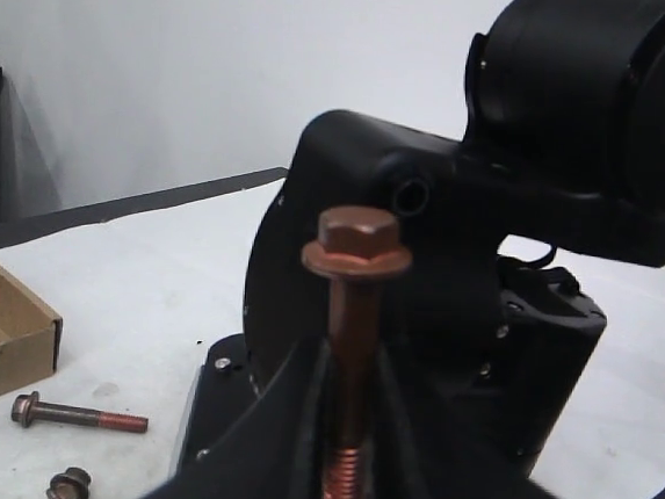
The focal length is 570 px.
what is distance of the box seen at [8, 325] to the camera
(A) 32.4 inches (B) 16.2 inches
(B)
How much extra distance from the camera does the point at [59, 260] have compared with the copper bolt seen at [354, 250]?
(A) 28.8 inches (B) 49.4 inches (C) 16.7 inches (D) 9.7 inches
(C)
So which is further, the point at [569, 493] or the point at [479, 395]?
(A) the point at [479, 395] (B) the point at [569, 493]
(B)
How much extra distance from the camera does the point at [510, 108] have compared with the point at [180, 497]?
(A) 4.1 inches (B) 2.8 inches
(A)
